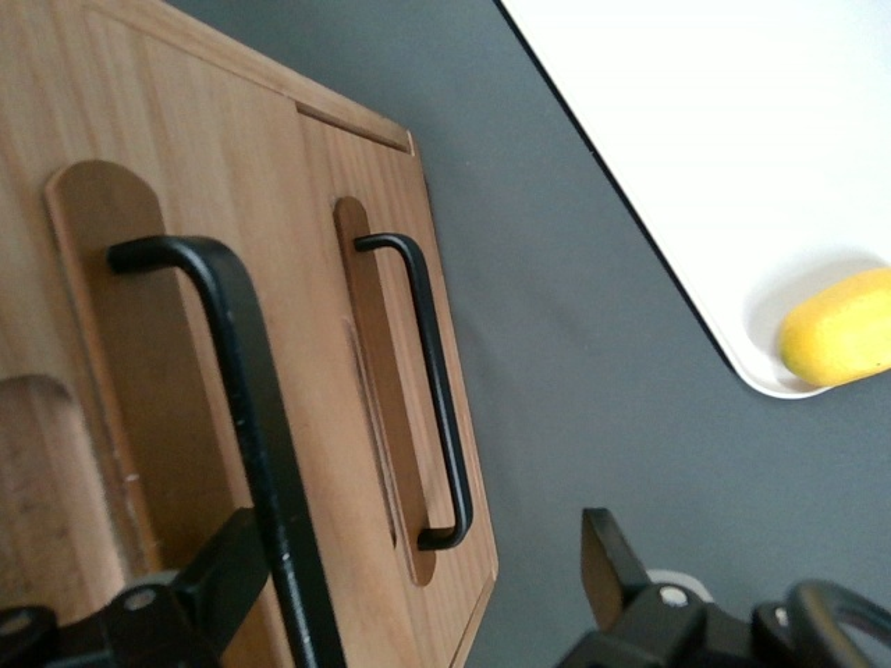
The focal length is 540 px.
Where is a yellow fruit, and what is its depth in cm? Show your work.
Location: (833, 334)
Edge pixels: (835, 284), (835, 384)
Apparent span = 384 - 284 = 100 px
True span: about 5.6 cm
Depth = focal length * true span / apparent span = 540 * 5.6 / 100 = 30.2 cm
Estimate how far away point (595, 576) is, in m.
0.121
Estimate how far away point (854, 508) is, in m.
0.340
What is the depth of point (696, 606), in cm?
9.2
